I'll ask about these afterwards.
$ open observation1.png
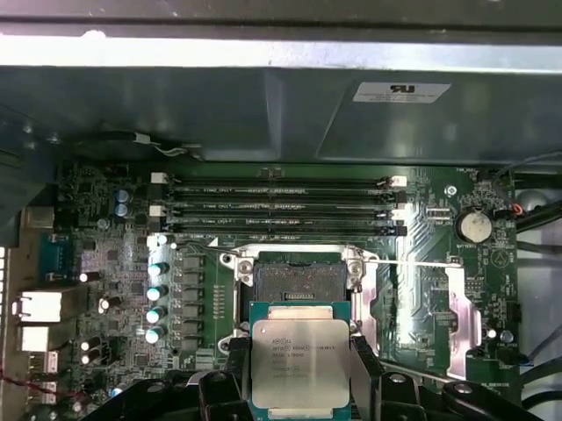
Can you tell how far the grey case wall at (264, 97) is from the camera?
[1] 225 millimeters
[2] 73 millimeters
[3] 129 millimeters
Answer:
3
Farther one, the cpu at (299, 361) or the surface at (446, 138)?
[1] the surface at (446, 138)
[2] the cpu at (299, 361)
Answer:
1
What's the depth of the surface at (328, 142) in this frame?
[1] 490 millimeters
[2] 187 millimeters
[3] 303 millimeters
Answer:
2
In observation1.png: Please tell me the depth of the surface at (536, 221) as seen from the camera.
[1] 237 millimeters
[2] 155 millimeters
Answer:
1
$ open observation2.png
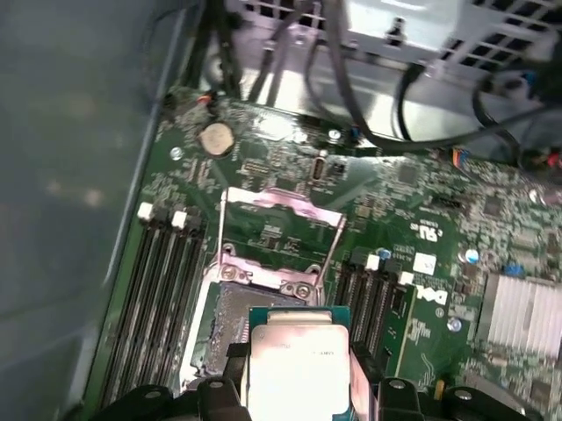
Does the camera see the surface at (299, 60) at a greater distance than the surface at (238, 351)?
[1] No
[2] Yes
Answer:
2
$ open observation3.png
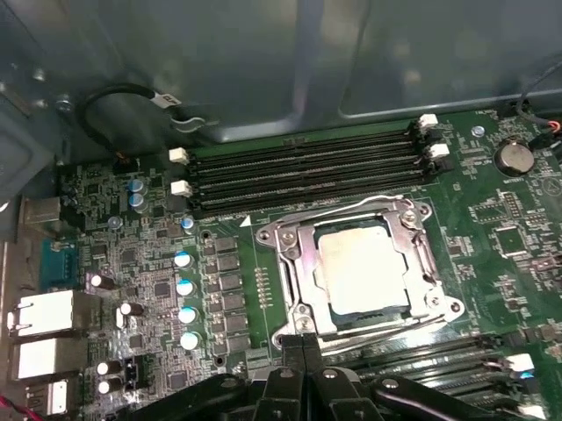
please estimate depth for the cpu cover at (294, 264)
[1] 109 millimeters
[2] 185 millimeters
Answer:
2
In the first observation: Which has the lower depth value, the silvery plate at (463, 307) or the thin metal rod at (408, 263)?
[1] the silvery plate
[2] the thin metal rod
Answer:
1
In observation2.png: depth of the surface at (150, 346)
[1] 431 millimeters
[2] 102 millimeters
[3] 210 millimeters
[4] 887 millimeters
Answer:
3
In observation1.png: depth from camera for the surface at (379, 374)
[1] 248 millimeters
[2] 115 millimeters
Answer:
2
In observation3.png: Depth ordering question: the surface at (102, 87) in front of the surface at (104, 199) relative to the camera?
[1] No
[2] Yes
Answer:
2
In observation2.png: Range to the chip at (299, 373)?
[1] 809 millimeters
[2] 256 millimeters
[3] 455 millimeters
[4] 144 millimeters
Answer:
4
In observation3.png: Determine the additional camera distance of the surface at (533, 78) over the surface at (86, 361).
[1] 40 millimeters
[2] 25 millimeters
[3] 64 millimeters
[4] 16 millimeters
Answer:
1
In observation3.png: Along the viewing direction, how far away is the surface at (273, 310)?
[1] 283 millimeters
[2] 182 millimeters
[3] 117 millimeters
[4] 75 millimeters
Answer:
2
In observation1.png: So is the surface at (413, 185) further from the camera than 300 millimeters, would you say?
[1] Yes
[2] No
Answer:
2
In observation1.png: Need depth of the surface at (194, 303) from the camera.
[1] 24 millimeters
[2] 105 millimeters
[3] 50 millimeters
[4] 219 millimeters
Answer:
4
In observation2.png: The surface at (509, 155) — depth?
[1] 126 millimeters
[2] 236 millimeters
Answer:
2
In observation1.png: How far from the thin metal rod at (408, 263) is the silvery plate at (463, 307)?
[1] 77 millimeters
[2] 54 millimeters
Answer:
2
